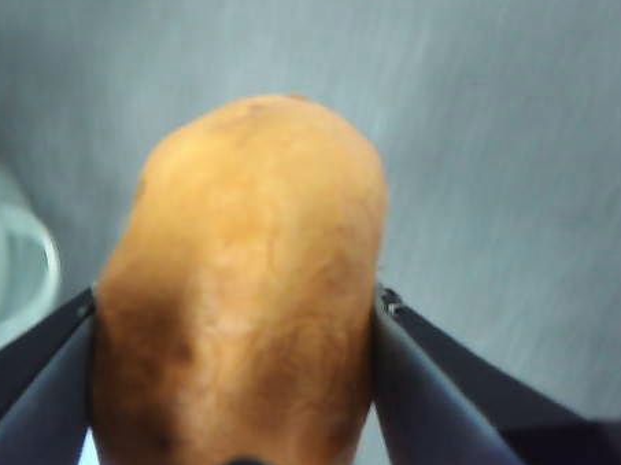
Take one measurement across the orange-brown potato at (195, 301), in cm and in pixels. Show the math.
True size: about 5.1 cm
Endpoints: (95, 293), (369, 316)
Size in the image = sqrt((369 - 95)^2 + (316 - 293)^2) = 275 px
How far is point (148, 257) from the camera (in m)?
0.10
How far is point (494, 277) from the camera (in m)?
0.46
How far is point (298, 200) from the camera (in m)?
0.10
